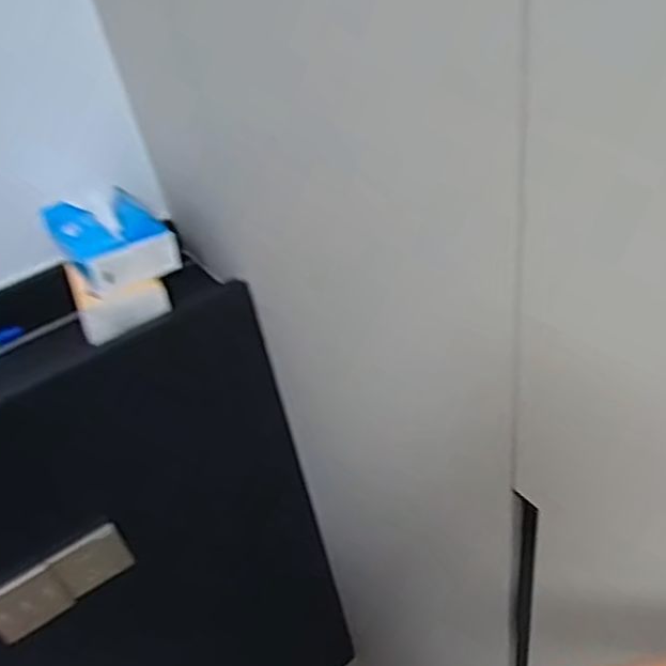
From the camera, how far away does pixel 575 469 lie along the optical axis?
2.889ft

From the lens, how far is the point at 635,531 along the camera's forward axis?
83.8 cm

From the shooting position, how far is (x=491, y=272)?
2.931 ft

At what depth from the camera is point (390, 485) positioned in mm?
971

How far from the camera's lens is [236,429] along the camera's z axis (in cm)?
110.3

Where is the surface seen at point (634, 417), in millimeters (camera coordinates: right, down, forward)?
(371, 104, 856)

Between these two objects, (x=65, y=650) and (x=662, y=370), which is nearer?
(x=662, y=370)

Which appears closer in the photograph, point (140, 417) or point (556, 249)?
point (556, 249)

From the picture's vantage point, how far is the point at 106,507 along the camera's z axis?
99.3 cm

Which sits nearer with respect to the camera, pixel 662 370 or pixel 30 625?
pixel 662 370

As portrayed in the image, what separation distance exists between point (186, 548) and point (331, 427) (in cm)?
30.3

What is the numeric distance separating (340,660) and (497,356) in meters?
0.859

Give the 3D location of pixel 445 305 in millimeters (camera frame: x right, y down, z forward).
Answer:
(146, -32, 923)

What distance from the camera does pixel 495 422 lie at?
0.915 metres

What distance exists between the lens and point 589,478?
2.863 feet

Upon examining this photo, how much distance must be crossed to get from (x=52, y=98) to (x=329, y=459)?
1.820ft

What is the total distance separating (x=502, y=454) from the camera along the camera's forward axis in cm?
90.9

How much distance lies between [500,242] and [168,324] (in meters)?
0.407

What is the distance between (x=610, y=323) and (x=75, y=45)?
0.691 metres

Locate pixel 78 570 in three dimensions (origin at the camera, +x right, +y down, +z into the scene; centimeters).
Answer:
(-31.3, 30.2, 94.6)

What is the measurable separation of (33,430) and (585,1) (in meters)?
0.774
